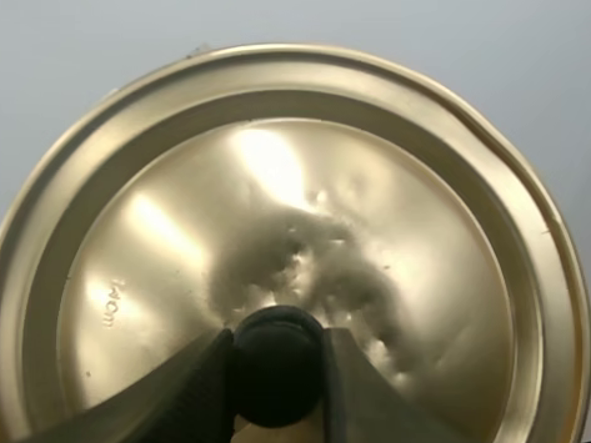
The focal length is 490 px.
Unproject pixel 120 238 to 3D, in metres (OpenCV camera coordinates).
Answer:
(-0.053, 0.005, 0.151)

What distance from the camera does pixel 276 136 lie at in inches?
5.92

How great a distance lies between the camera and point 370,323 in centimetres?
14.2

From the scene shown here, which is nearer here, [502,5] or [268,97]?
[268,97]

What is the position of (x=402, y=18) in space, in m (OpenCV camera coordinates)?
(0.102, -0.193, 0.454)

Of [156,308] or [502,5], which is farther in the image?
[502,5]

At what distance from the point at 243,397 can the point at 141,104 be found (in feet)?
0.293

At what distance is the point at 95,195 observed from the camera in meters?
0.150

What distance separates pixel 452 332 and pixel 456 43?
402 millimetres

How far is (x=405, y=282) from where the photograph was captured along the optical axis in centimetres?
14.1

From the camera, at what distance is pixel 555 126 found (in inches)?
19.47

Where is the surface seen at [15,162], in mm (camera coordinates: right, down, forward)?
(-238, -50, 429)

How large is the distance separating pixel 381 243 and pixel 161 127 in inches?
2.93

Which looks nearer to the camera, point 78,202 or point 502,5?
point 78,202

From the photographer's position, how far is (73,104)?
42.8 centimetres

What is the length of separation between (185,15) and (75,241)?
33.6 centimetres

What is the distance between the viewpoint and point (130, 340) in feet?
0.489

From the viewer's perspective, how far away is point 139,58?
16.93 inches

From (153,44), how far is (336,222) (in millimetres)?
351

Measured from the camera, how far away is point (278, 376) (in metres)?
0.119
